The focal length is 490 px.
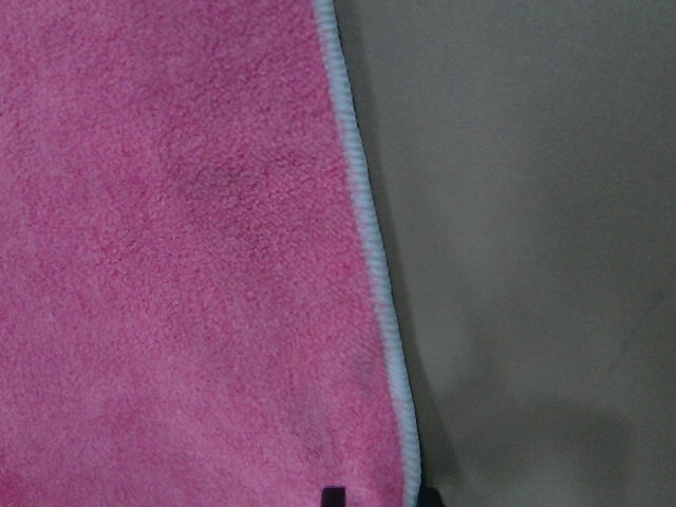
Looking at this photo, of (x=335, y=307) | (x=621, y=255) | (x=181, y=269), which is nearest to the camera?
(x=621, y=255)

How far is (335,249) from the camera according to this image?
151 mm

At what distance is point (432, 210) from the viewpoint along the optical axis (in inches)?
5.58

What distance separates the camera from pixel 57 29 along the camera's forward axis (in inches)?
7.03

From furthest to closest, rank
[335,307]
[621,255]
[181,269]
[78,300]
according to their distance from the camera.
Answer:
[78,300]
[181,269]
[335,307]
[621,255]

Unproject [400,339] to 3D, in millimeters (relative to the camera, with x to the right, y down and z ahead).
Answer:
(19, 27, 150)

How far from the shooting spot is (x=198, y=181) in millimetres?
166

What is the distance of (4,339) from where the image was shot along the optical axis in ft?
0.72

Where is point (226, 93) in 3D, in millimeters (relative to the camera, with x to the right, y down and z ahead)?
(-36, -51, 157)

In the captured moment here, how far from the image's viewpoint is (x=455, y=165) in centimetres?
13.7

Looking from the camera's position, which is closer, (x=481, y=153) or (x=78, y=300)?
(x=481, y=153)

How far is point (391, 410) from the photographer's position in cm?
15.2

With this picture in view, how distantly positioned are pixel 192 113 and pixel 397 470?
134mm

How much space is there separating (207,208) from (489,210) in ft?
0.30

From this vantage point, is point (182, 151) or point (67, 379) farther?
point (67, 379)

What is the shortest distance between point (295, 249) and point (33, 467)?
18.0 cm

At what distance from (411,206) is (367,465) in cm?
8.5

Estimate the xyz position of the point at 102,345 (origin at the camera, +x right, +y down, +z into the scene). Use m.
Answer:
(-0.095, 0.038, 0.196)

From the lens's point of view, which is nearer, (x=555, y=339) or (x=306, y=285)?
(x=555, y=339)

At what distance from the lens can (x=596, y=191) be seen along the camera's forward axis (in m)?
0.13

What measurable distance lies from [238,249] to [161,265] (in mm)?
34

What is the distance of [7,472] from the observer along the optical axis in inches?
9.29

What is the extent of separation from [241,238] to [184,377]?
0.06 metres
